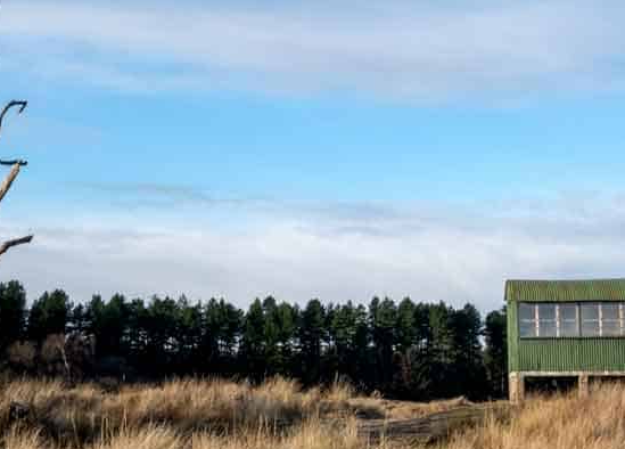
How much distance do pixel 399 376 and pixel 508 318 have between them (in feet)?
81.8

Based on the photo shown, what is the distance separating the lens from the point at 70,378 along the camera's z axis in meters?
27.1

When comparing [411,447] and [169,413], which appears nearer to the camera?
[411,447]

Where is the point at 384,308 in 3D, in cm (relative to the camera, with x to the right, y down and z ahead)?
(369, 434, 5968)

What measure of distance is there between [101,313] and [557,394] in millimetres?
37943

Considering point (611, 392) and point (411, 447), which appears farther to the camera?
point (611, 392)

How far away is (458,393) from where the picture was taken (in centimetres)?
5351

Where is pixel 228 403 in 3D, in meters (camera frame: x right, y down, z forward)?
(-1.32, 2.81, 17.84)

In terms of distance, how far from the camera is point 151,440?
36.0 feet

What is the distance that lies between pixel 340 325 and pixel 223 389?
38989 millimetres

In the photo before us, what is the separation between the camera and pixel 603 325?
30.1 meters

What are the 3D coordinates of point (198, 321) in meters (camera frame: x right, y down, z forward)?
(-5.65, 4.82, 56.21)

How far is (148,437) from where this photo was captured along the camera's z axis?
10769 millimetres

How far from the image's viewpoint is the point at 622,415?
14267mm

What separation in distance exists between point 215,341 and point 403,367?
363 inches

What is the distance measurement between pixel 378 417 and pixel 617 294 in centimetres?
1352

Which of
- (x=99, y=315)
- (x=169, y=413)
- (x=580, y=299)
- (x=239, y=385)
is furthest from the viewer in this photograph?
(x=99, y=315)

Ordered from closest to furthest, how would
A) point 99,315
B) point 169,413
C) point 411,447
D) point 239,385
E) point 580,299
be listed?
1. point 411,447
2. point 169,413
3. point 239,385
4. point 580,299
5. point 99,315

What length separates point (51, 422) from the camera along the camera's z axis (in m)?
14.2

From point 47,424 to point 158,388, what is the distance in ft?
27.5

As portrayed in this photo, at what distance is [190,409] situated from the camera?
1672 cm

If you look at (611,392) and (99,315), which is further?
(99,315)

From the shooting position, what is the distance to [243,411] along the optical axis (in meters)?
17.0
